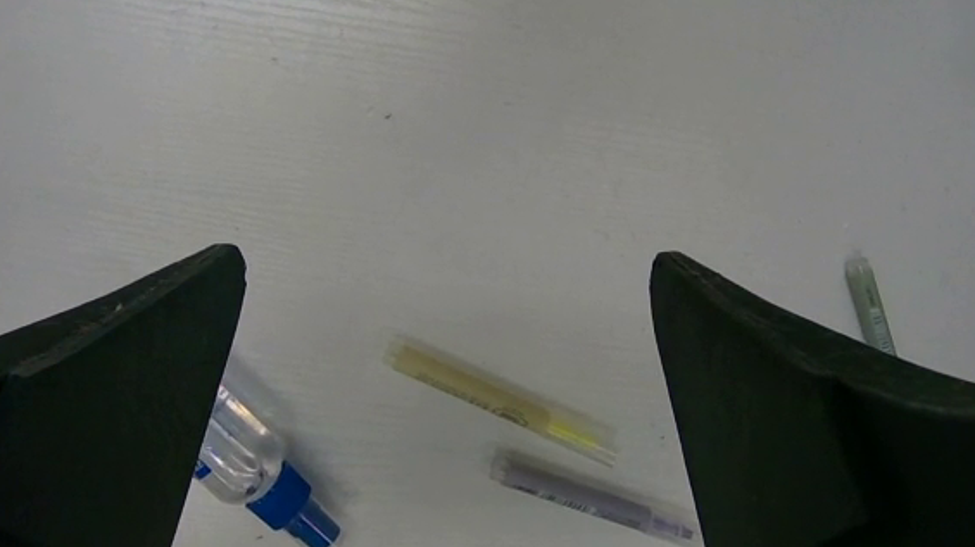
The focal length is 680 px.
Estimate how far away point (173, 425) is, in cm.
11.6
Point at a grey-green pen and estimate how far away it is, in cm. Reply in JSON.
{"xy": [860, 273], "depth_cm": 33.2}
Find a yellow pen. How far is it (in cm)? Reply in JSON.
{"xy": [418, 363], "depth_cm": 30.1}
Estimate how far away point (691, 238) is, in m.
0.321
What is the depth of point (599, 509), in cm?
31.4
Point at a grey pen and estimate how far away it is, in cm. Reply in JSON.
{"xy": [660, 520], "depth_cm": 32.2}
